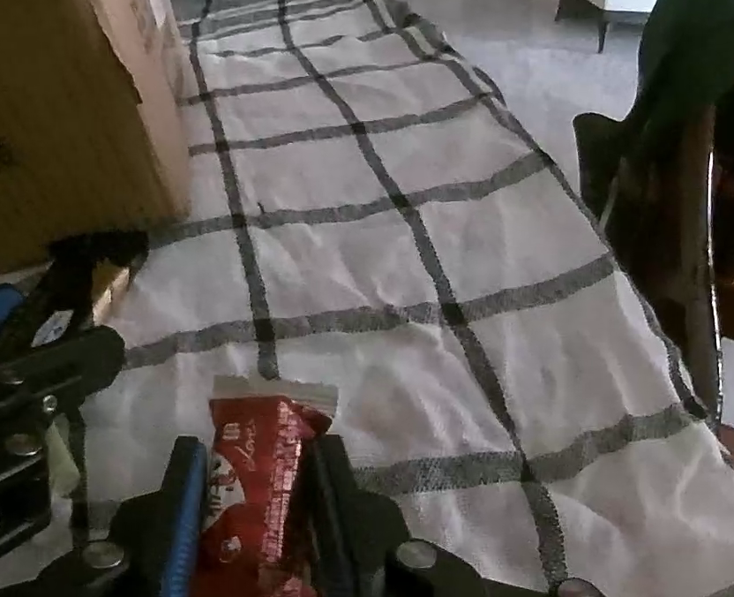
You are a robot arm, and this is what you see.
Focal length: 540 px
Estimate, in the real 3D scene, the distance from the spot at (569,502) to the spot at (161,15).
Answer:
229 millimetres
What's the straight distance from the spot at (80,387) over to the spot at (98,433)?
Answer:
19 millimetres
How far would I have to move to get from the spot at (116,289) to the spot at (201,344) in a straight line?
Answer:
40 millimetres
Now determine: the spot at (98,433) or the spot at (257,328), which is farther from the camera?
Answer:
the spot at (257,328)
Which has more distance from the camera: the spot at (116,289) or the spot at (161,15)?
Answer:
the spot at (161,15)
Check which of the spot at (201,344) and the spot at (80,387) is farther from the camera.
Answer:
the spot at (201,344)
